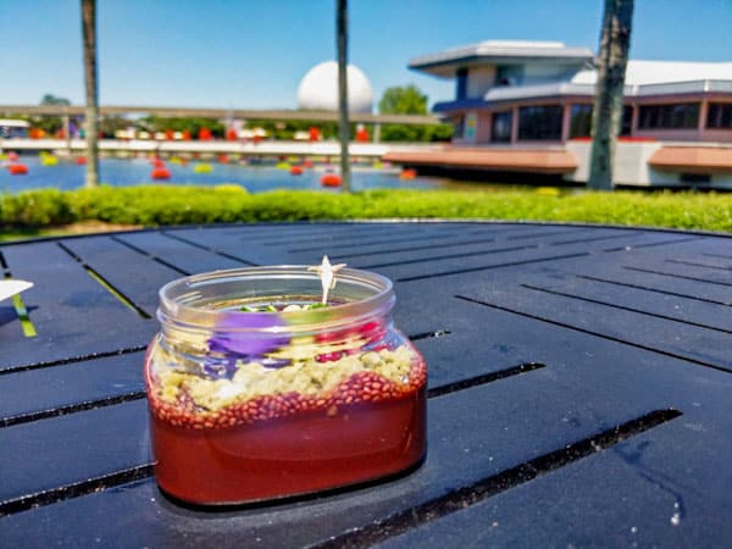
Q: is the dessert in glass jar @ [279, 386] thinner than 20 centimeters across
A: yes
Q: What's your best estimate of how long the jar rim @ [333, 314] is, in centimetres?
A: 7.8
Q: The purple flower decoration @ [243, 340], length end to end, in centimetres?
A: 2.8
Q: How far from the camera would you say the jar rim @ [333, 314] is, in centimetres?
A: 27.5
